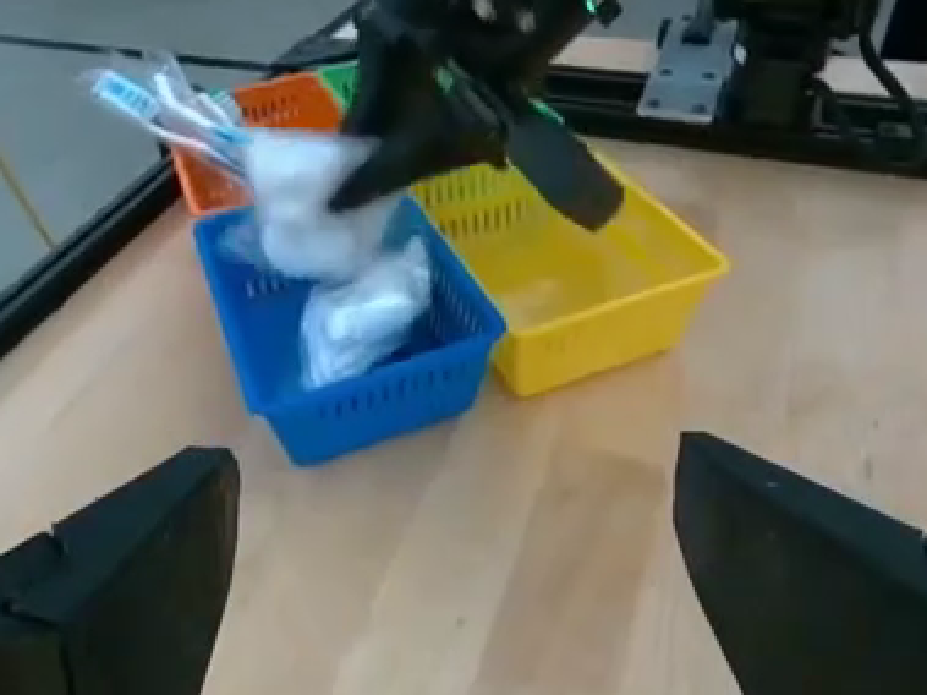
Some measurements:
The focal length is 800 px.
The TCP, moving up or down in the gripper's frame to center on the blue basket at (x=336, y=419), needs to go 99 mm down.
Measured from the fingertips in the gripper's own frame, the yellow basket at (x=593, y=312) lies 84 mm to the right, 60 mm down and 233 mm forward.
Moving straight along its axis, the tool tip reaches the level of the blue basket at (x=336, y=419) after 207 mm.
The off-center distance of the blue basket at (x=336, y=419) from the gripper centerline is 29 mm to the left.
